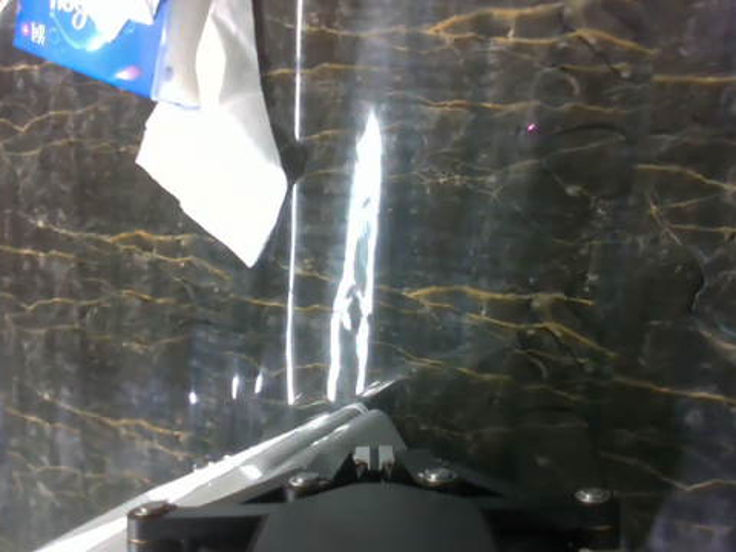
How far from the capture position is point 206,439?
0.503 meters

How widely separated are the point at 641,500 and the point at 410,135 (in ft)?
0.740

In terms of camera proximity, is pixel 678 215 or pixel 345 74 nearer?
pixel 678 215

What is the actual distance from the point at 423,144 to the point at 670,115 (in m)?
0.127

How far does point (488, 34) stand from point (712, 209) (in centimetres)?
14.0

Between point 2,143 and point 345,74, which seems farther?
point 2,143

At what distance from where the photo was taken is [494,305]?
0.373 meters

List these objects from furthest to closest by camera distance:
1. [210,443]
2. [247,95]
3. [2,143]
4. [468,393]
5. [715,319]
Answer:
1. [2,143]
2. [210,443]
3. [247,95]
4. [468,393]
5. [715,319]

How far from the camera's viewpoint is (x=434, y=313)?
0.393m

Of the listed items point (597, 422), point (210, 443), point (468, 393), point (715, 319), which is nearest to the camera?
point (715, 319)

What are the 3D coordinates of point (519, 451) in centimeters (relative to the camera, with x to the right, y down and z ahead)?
(8.3, 9.6, 37.8)

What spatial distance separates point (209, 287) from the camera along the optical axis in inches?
18.87

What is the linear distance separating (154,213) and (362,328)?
0.184m

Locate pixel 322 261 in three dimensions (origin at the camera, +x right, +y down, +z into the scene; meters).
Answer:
(-0.028, -0.009, 0.427)

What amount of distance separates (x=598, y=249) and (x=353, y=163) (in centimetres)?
14.9

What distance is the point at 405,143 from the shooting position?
1.269ft

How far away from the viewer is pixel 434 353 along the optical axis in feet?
1.300

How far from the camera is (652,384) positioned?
13.24 inches

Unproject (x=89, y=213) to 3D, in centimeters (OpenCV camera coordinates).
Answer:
(-21.1, -4.7, 53.3)

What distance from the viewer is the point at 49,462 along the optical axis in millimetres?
606

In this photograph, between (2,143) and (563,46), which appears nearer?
(563,46)

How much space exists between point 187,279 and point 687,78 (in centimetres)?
33.7

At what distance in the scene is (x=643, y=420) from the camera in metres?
0.341
